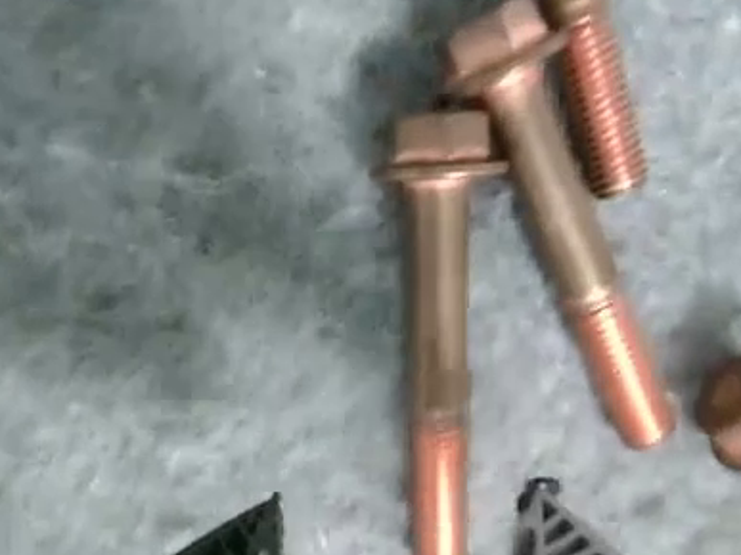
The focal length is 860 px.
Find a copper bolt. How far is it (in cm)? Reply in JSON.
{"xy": [498, 54], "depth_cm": 12.3}
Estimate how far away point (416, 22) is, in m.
0.133
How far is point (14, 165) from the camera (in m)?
0.132
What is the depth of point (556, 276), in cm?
13.7
